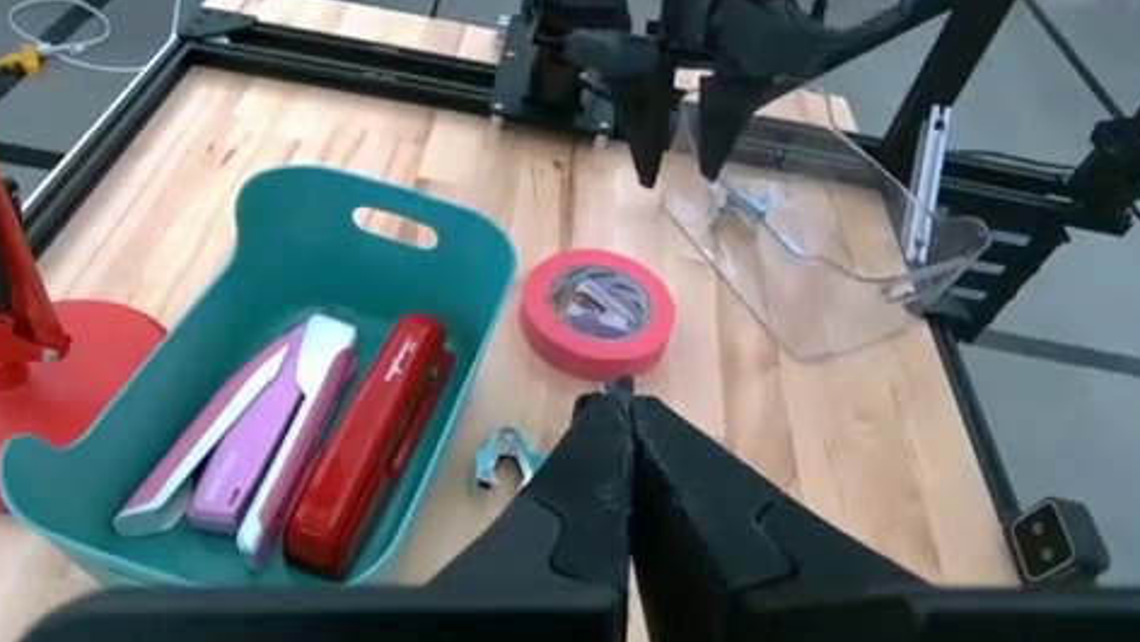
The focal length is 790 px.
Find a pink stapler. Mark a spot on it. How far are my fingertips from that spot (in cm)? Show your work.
Where the fingertips would meet: at (632, 438), depth ≈ 11.0 cm
Pink stapler: at (254, 430), depth ≈ 46.2 cm
Ahead = object depth − fingertip depth = 46.2 − 11.0 = 35.2 cm
Right of the fingertips ≈ -19.1 cm
Down from the fingertips ≈ 5.7 cm
Distance = √(ahead² + right² + down²) = √(35.2² + (-19.1)² + 5.7²) = 40.5 cm
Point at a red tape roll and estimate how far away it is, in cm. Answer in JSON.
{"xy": [592, 355], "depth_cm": 56.9}
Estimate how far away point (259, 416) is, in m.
0.470
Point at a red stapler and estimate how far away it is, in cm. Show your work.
Location: (363, 462)
Opposite edges: (305, 566), (438, 322)
Span in pixels = √((438 − 305)² + (566 − 322)²) = 278 px
Actual span ≈ 16.6 cm
Depth = focal length × actual span ÷ span in pixels = 790 × 16.6 ÷ 278 = 47.2 cm
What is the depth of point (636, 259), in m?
0.690
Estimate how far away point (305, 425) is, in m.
0.470
